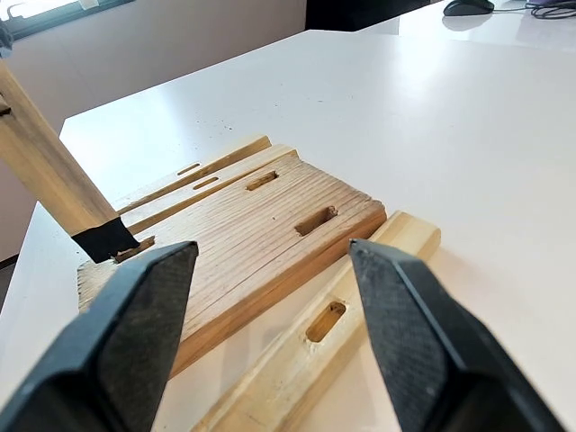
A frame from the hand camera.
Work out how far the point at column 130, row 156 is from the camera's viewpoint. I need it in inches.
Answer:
17.6 inches
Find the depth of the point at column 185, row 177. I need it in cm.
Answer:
29.7 centimetres
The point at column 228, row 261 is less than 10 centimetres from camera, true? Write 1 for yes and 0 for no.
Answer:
0
